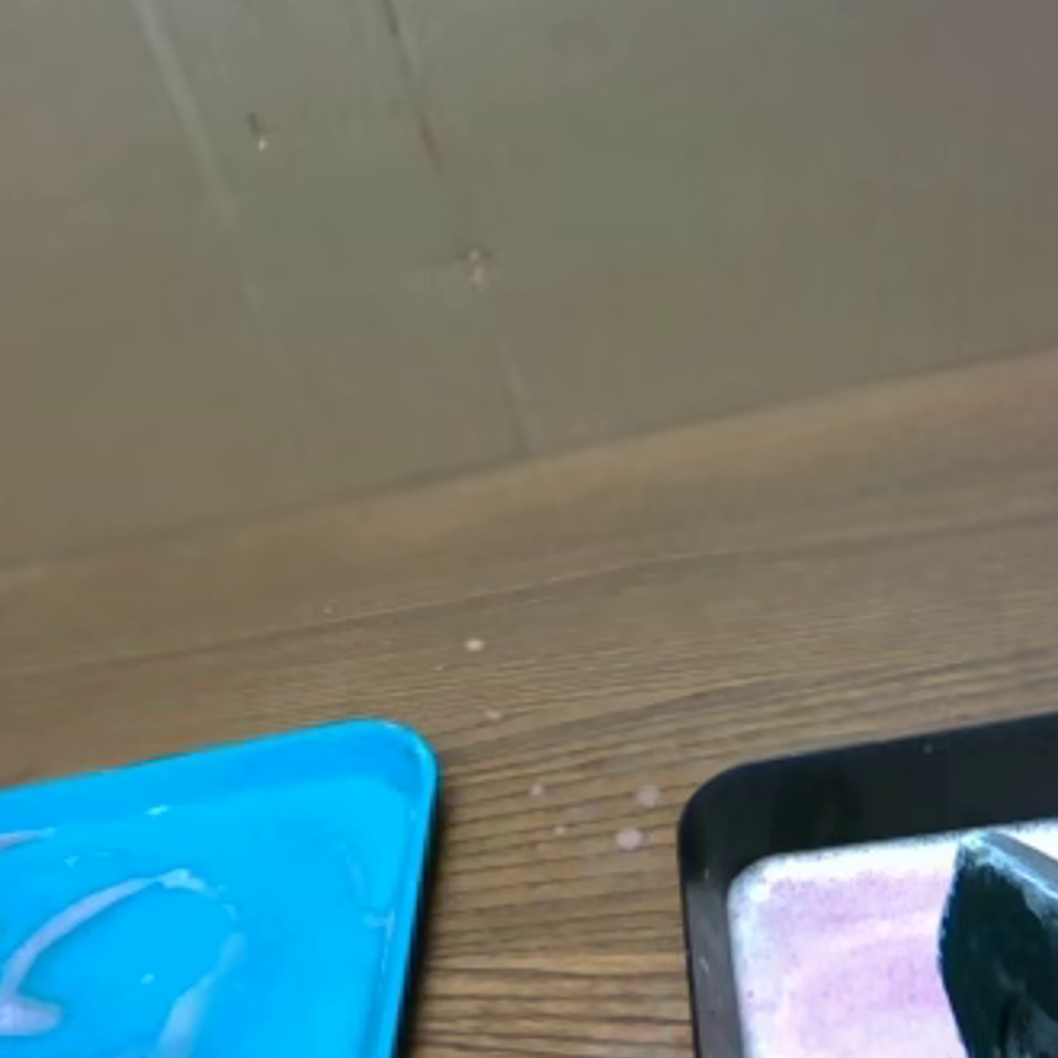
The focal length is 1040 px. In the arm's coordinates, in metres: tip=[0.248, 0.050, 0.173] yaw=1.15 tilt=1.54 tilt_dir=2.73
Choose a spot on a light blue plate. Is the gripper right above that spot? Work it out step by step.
Light blue plate: at (181, 889)
Where the gripper would land: below the image
Error right in the image ≈ -0.170 m
Error up in the image ≈ 0.218 m
Image right, in the arm's axes = (cos(yaw), sin(yaw)) = (cos(1.15), sin(1.15)) = (0.408, 0.913)
Image up, in the arm's axes = (-sin(yaw), cos(yaw)) = (-0.913, 0.408)
Move = error right × image right + error up × image up = -0.170 × (0.408, 0.913) + 0.218 × (-0.913, 0.408) = (-0.268, -0.066) m
Target = tip + move = (0.248, 0.050) + (-0.268, -0.066) = (-0.020, -0.016) m
Length of the move = √((-0.268)² + (-0.066)²) = 0.276 m
Lined up (within 0.02 m)? 0.276 ≥ 0.02, so no
